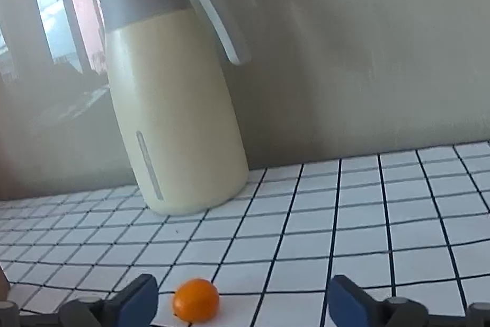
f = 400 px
<question>Pulled directly away from the camera, would the orange @ [195, 301] lead the way ahead of the cream thermos jug?</question>
<answer>no</answer>
<question>In a y-up frame laid over the photo, is the y component of the offset vector from the orange @ [195, 301] toward the cream thermos jug positive or negative?</question>
<answer>positive</answer>
